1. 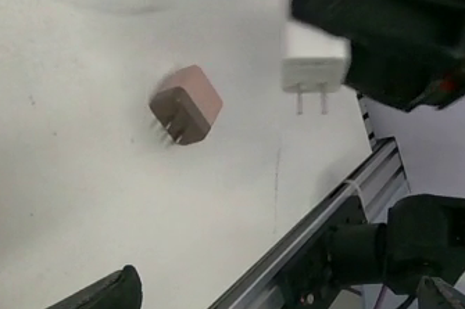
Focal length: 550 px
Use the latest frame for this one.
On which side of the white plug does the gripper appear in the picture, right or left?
Left.
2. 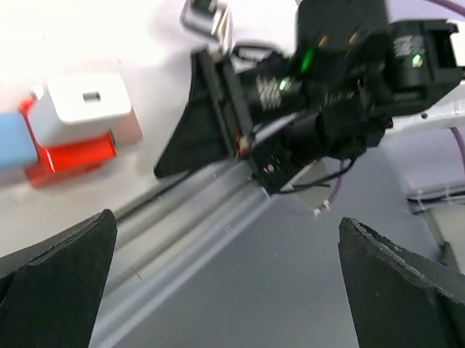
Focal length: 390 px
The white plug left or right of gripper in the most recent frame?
Left.
